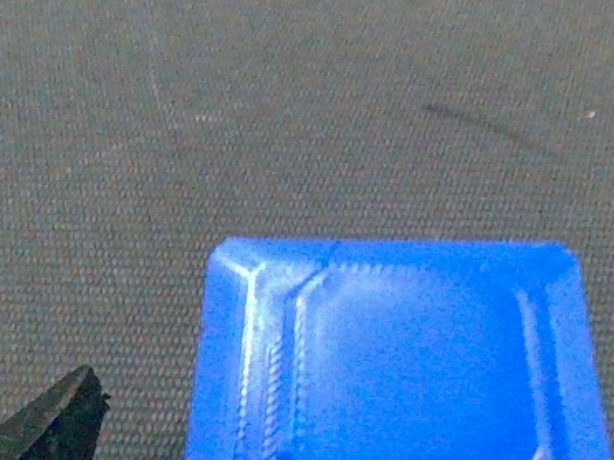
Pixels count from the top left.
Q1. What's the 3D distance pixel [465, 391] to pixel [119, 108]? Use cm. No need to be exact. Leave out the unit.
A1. 15

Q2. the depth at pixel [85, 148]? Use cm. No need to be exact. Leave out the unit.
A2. 18

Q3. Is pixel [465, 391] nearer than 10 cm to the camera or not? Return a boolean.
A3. true

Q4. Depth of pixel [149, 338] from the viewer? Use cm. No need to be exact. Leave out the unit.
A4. 15

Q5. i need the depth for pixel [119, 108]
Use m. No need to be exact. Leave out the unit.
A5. 0.19

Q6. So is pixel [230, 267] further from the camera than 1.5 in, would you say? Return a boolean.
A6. true

